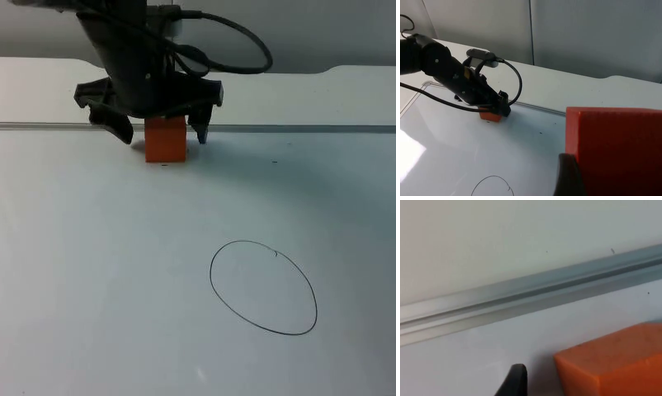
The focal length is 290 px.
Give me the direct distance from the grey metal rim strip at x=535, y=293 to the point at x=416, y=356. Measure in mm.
64

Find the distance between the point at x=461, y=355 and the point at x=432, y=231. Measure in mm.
63

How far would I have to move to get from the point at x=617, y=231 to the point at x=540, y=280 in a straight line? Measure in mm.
53

